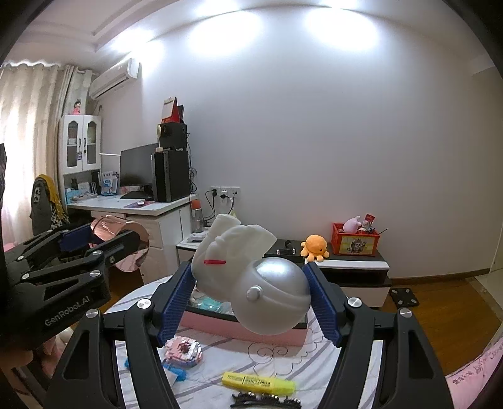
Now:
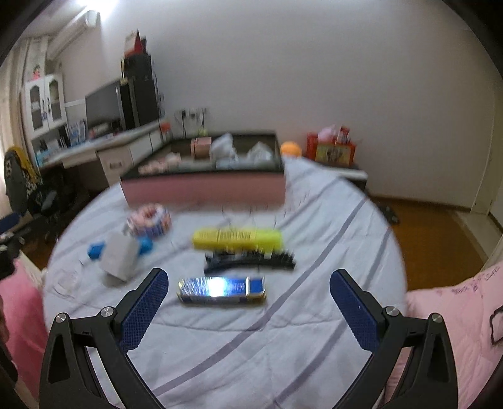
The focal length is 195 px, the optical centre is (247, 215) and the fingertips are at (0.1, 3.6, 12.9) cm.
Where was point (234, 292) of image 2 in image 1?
out of view
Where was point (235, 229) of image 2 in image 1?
[258, 377]
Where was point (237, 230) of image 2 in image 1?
[259, 378]
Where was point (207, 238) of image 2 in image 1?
[233, 381]
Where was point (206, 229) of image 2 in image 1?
[234, 373]
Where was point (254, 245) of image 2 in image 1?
[272, 392]
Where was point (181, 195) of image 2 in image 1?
[213, 330]
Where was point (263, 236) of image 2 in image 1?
[280, 383]
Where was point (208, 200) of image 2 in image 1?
[237, 338]
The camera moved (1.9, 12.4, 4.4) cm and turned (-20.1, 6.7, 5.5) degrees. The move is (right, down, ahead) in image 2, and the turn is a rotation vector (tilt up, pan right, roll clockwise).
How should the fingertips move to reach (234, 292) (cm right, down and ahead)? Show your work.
In image 1: out of view, so can't triangulate
Depth: about 15.6 cm
Right of the camera: about -1.1 cm
Down from the camera: about 6.4 cm
Offset = (right, down, depth) - fingertips = (-1.1, 6.4, 15.6) - (0.1, 3.6, 12.9) = (-1.2, 2.8, 2.7) cm
Between the fingers? no
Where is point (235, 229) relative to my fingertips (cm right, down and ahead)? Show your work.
In image 1: (258, 377)
Lens distortion: too large to triangulate
Depth: about 22.1 cm
Right of the camera = (x - centre x) * depth / focal length = (235 - 247) * 22.1 / 195 = -1.4 cm
Down from the camera = (y - centre y) * depth / focal length = (229 - 215) * 22.1 / 195 = 1.6 cm
Offset = (right, down, depth) - fingertips = (-1.4, 1.6, 22.1) - (0.1, 3.6, 12.9) = (-1.5, -2.0, 9.2) cm
Between the fingers? no
